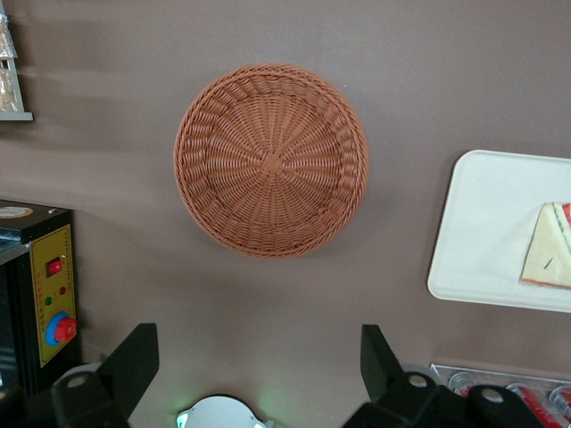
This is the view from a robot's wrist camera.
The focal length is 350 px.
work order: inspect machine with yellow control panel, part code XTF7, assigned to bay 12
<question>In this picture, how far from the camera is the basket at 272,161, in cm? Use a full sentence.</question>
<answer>The distance from the camera to the basket at 272,161 is 55.5 centimetres.</answer>
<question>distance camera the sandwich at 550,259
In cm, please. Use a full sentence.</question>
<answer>The sandwich at 550,259 appears at a camera distance of 55.0 centimetres.</answer>
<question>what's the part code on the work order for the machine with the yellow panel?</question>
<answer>XTF7</answer>
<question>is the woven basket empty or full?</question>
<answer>empty</answer>
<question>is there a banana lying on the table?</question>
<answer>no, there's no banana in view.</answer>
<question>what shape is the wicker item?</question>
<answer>round</answer>
